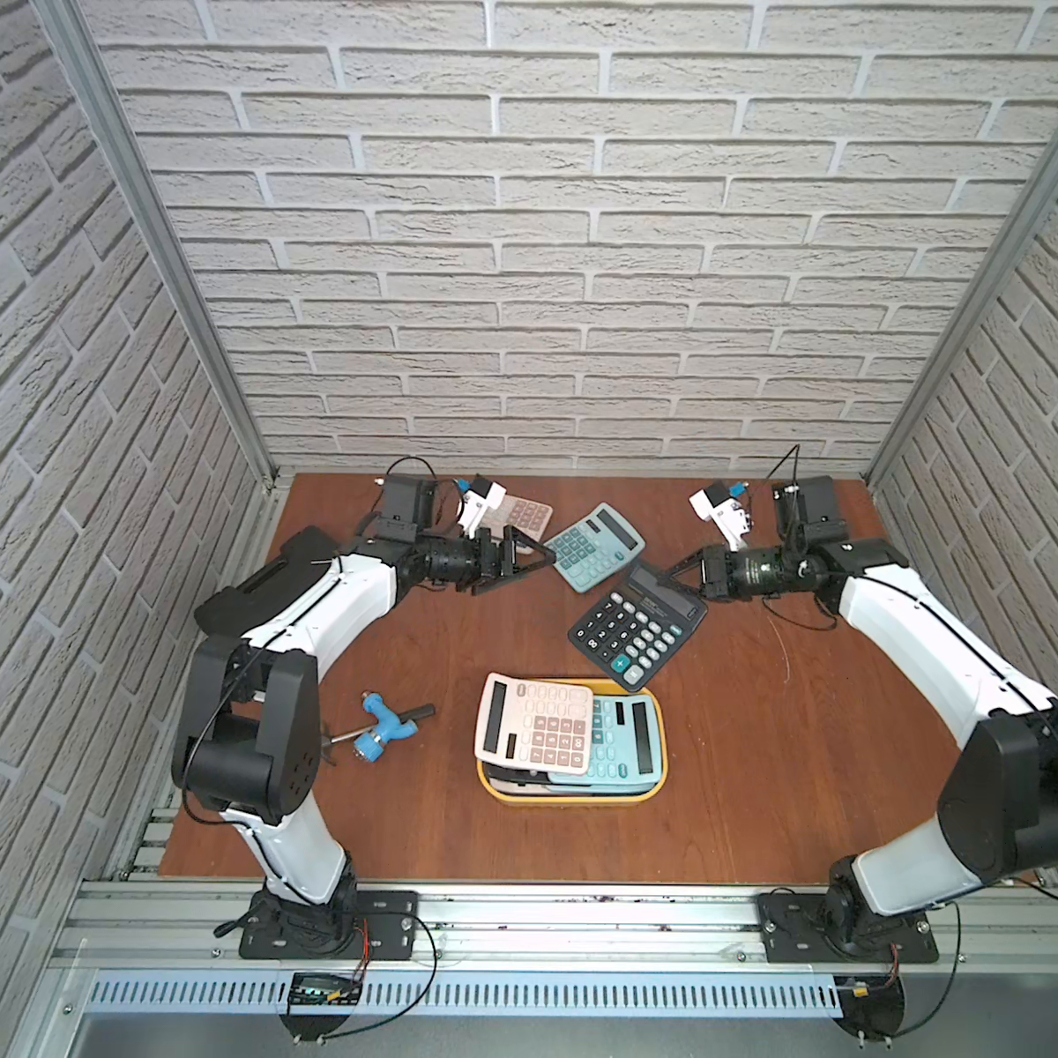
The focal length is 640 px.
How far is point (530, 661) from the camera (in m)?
0.978
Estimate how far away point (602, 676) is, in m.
0.776
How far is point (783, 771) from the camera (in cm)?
88.0
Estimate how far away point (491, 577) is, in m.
0.764
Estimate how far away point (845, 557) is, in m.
0.617
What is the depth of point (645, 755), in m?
0.828
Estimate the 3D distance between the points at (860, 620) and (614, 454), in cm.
70.6
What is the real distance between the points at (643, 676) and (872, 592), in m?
0.279
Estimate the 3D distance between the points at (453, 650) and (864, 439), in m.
0.859
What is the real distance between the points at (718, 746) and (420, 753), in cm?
41.7
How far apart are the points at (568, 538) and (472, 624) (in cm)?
22.9
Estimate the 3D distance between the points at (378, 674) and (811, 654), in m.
0.667
